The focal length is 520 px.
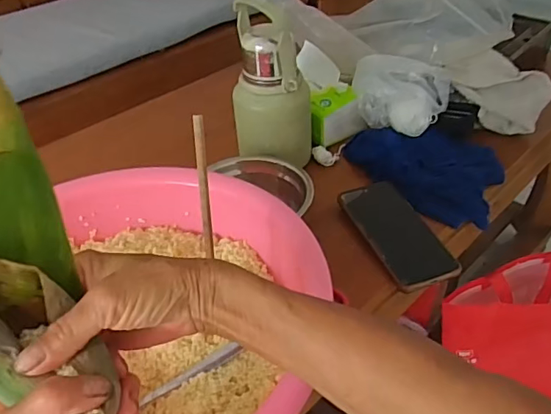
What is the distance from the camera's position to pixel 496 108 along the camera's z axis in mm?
746

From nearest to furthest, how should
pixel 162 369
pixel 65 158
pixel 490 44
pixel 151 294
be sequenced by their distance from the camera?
pixel 151 294 → pixel 162 369 → pixel 490 44 → pixel 65 158

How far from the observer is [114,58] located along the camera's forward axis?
3.824 feet

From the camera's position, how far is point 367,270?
583 mm

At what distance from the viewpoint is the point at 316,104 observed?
74.7 centimetres

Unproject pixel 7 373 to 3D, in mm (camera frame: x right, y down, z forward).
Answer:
(-143, 89, 281)

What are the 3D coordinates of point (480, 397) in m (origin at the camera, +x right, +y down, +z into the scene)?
(0.101, 0.094, 0.251)

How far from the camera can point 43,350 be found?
0.281 meters

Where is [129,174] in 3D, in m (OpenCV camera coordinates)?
(-0.154, -0.035, 0.552)

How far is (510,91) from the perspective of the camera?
0.738 meters

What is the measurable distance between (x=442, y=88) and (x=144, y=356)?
534 millimetres

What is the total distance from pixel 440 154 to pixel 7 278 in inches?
22.88

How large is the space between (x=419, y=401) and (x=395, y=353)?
26 mm

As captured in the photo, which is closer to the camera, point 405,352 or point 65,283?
point 405,352

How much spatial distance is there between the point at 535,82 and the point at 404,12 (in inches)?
8.47

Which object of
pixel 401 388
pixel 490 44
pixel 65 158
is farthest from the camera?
pixel 65 158

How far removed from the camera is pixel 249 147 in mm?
704

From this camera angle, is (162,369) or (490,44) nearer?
(162,369)

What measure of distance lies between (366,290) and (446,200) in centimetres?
17.2

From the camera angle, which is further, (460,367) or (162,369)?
(162,369)

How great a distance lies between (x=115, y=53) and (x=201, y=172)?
853mm

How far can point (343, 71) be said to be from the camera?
79.6 cm

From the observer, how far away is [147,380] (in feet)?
1.495
